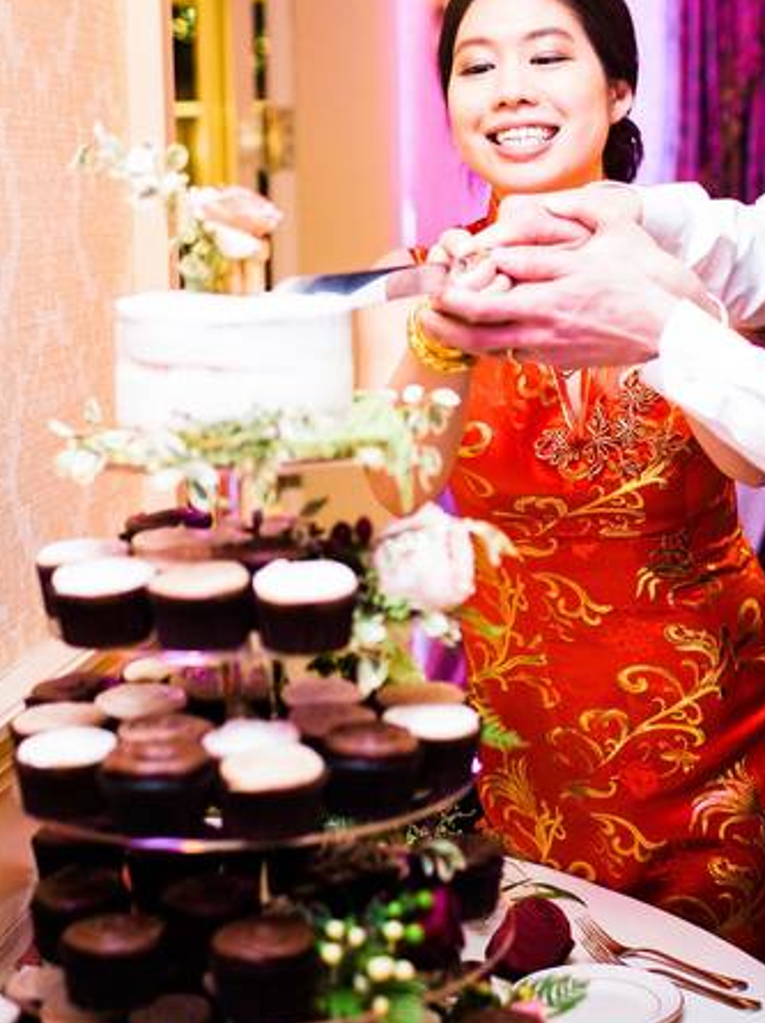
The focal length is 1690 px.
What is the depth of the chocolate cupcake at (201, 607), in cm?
114.6
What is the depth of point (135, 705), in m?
1.243
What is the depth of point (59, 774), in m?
1.134
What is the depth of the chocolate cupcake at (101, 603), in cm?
117.6
